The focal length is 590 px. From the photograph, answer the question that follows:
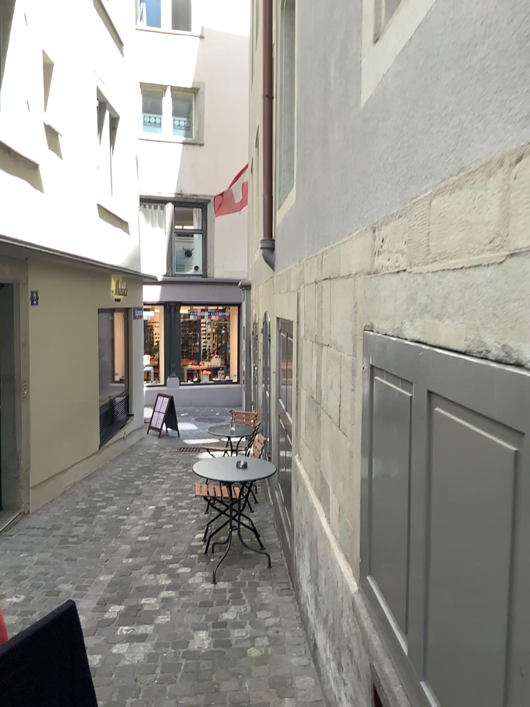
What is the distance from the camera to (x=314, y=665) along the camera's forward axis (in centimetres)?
272

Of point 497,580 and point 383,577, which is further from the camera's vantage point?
point 383,577

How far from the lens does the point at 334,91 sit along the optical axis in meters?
2.43

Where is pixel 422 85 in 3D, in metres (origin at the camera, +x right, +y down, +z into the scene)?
(0.36, -0.61, 1.36)

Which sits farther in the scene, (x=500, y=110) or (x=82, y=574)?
(x=82, y=574)

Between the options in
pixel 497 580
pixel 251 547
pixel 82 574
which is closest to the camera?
pixel 497 580

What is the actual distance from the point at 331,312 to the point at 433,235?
1.22m

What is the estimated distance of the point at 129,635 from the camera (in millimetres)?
3225

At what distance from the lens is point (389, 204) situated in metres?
1.62

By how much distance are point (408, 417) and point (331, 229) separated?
4.11ft

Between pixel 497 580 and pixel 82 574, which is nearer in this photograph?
pixel 497 580

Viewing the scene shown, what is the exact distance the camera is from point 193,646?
3.08 meters

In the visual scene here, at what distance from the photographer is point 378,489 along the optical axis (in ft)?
5.67

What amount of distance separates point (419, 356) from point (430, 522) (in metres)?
0.36

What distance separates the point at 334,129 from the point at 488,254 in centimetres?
163

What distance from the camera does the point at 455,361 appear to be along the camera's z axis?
1125mm

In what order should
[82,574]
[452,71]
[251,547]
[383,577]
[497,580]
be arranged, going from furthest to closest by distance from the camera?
[251,547] > [82,574] > [383,577] > [452,71] > [497,580]

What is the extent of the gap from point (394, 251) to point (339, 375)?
83 centimetres

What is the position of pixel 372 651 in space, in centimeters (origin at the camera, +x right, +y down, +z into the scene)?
(31, 86, 169)

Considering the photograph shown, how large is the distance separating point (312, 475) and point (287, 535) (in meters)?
1.54

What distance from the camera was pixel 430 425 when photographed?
127cm

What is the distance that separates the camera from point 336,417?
7.69 ft

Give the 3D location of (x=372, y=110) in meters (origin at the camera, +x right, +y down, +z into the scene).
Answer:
(0.33, -0.74, 1.80)
